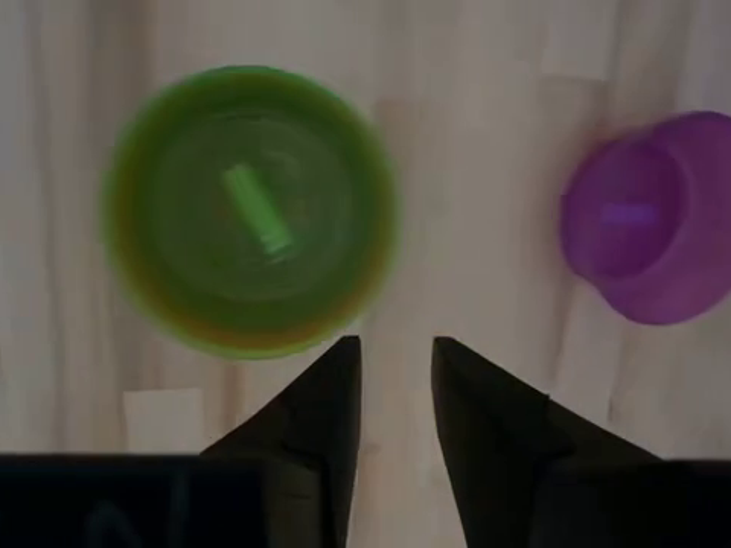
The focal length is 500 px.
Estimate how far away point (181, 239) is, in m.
0.229
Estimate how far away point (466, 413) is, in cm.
8.2
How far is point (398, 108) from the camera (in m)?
0.252
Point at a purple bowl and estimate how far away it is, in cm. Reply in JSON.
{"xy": [667, 203], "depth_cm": 30.6}
